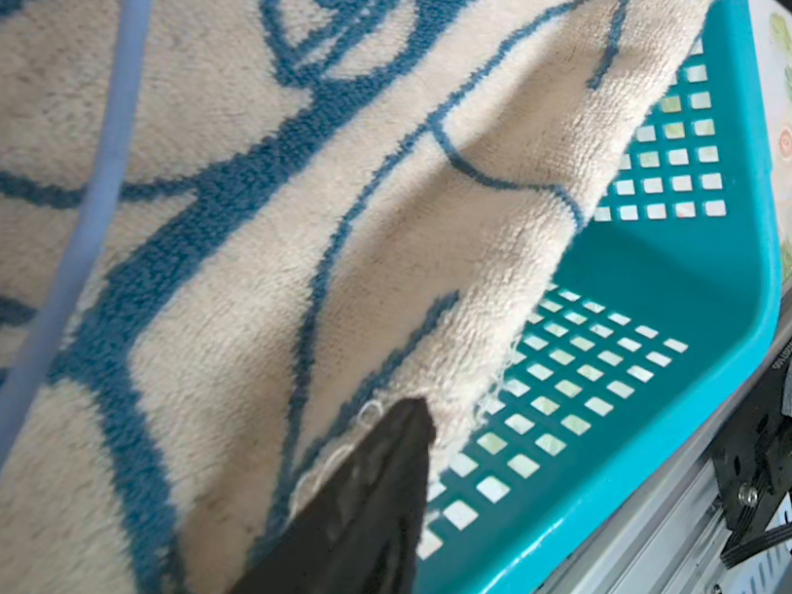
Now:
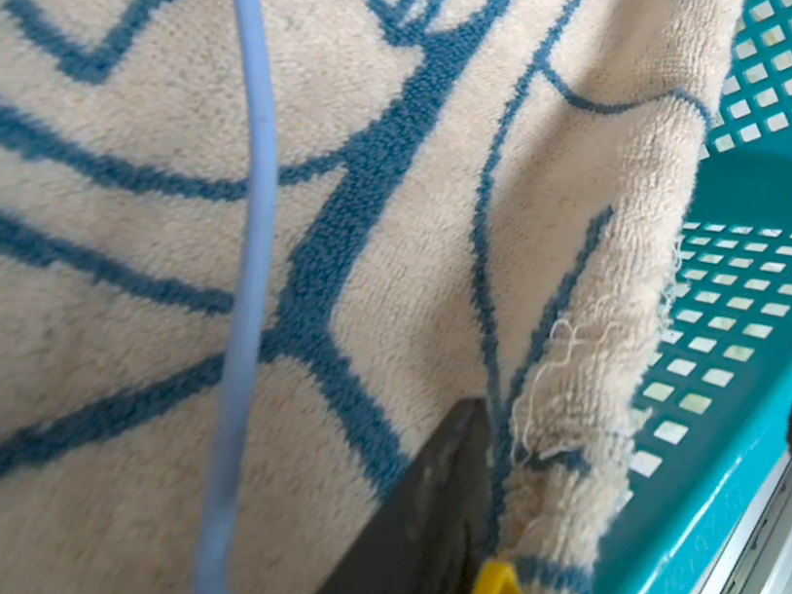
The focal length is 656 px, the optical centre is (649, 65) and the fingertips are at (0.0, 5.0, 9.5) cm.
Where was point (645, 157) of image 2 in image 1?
[507, 249]
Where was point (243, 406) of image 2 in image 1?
[10, 431]
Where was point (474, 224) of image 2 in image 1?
[318, 270]
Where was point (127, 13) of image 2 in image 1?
out of view
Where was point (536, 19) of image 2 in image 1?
[440, 83]
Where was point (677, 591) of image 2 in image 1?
out of view
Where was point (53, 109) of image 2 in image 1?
out of view
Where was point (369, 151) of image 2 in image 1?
[225, 183]
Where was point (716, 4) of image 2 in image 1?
[620, 109]
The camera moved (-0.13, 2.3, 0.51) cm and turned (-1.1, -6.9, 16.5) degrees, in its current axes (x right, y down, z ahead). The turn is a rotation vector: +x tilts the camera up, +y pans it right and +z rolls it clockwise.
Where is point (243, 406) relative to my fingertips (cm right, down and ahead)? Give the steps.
Match in image 1: (10, 431)
Lens distortion: small
Corrected for the turn = (10, 431) rotated by (1.1, 6.9, -16.5) degrees = (264, 522)
Shift in y = 522 - 406 = 116 px
Pixels from centre = 522 - 65 = 457 px
Depth = (focal length × move down - pixels from centre × move ahead) / shift = (656 × 2.3 - 457 × 0.51) / 116 = (1508.8 - 233.07) / 116 = 1275.73 / 116 = 11.0 cm
Right of the camera ≈ -6.8 cm
Down from the camera ≈ 5.4 cm
Offset = (right, down, depth) - fingertips = (-6.8, 5.4, 11.0) - (0.0, 5.0, 9.5) = (-6.8, 0.4, 1.5) cm
Between the fingers? no
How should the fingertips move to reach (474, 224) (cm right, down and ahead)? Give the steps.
Match in image 1: (318, 270)
Lens distortion: small
Corrected for the turn = (318, 270) rotated by (1.1, 6.9, -16.5) degrees = (478, 318)
Shift in y = 318 - 224 = 94 px
Pixels from centre = 318 - 65 = 253 px
Depth = (focal length × move down - pixels from centre × move ahead) / shift = (656 × 2.3 - 253 × 0.51) / 94 = (1508.8 - 129.03) / 94 = 1379.77 / 94 = 14.7 cm
Right of the camera ≈ -3.9 cm
Down from the camera ≈ 3.3 cm
Offset = (right, down, depth) - fingertips = (-3.9, 3.3, 14.7) - (0.0, 5.0, 9.5) = (-3.9, -1.7, 5.2) cm
Between the fingers? no
